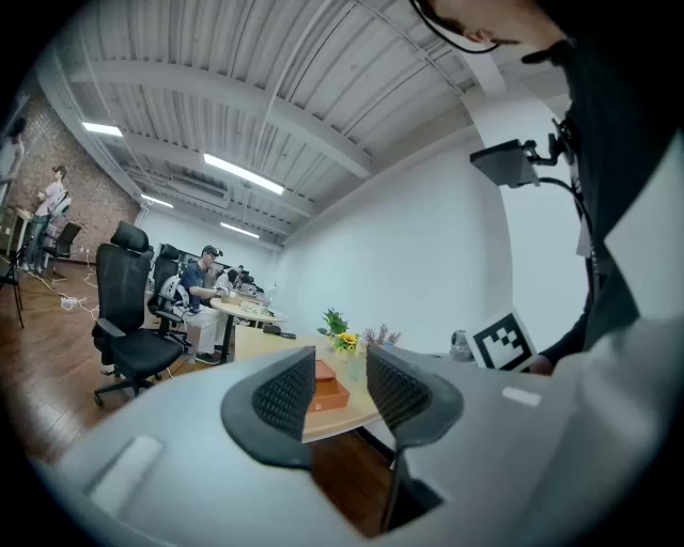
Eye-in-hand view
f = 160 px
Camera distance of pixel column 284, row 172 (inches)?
From the lens, pixel column 284, row 172 is about 109.2 in away.
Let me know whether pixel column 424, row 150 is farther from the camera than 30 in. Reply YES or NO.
YES
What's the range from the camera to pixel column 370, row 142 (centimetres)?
In camera coordinates, pixel column 370, row 142 has a depth of 190.6 cm.
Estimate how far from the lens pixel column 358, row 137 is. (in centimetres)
Pixel column 358, row 137 sits 186.7 cm from the camera.
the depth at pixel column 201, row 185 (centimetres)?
Pixel column 201, row 185 is at a depth of 312.8 cm.
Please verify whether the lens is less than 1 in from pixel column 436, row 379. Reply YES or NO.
NO
